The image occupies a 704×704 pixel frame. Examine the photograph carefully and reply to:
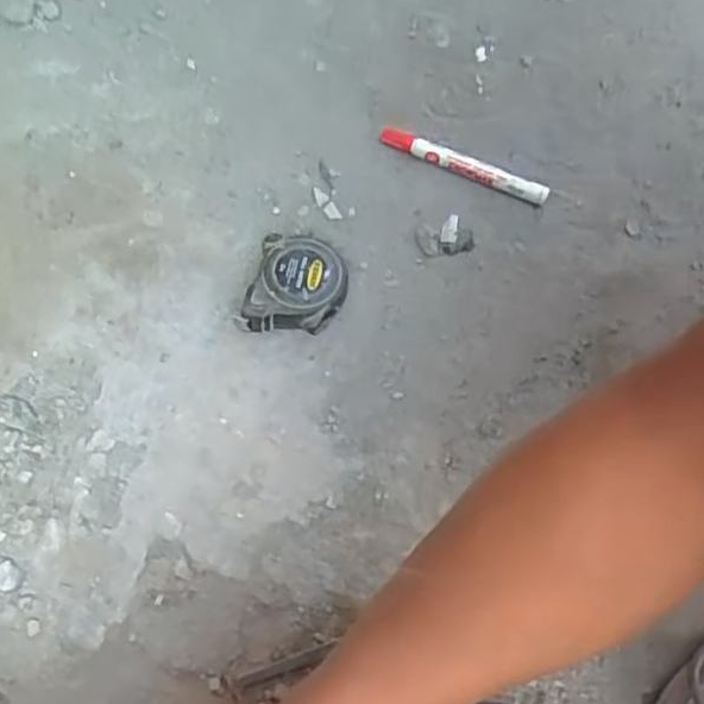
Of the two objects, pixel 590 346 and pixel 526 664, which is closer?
pixel 526 664

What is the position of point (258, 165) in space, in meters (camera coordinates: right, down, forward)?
(-0.080, -0.159, 0.658)

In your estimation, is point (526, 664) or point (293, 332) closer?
point (526, 664)

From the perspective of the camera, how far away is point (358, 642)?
32.4cm

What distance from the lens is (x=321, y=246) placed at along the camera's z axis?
1.952ft

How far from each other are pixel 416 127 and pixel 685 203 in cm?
23.5

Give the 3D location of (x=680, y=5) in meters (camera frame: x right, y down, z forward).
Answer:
(0.295, -0.312, 0.711)

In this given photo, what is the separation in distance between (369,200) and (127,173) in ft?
0.673

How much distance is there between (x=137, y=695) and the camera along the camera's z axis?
1.703 ft

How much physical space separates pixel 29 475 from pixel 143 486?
8.9 cm

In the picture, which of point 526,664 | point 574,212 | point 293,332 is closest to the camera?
point 526,664

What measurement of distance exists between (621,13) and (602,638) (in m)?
0.597

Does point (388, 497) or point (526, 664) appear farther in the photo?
point (388, 497)

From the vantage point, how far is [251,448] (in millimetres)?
565

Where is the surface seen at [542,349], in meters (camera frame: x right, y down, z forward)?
(0.150, -0.002, 0.611)

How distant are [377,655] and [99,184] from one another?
0.474 meters

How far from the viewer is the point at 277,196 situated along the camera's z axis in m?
0.643

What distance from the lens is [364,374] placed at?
0.593 m

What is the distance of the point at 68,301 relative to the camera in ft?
1.999

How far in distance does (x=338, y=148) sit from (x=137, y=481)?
1.079 feet

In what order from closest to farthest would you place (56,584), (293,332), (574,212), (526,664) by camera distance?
(526,664) → (56,584) → (293,332) → (574,212)

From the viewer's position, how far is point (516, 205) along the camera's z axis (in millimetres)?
650

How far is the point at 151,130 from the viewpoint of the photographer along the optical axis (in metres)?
0.670
